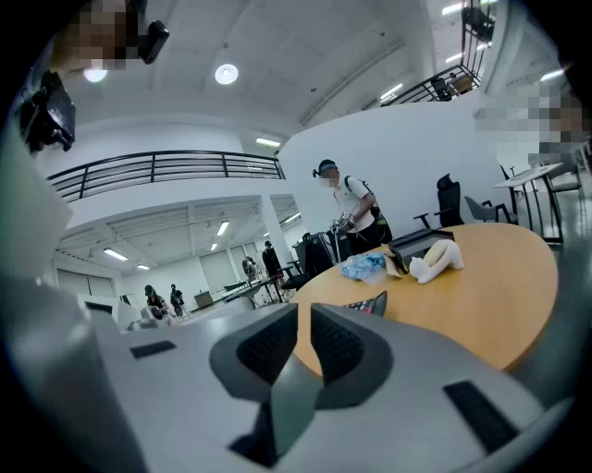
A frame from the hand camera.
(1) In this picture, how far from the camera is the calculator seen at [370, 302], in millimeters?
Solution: 308 millimeters
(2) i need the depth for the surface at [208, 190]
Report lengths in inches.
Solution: 86.6 inches
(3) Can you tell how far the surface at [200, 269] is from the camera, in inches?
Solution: 184.0 inches
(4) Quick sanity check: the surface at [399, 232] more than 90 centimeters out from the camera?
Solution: yes
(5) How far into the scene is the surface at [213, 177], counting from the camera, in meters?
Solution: 2.308 meters
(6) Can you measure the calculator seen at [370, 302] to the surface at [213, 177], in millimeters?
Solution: 2972 millimeters
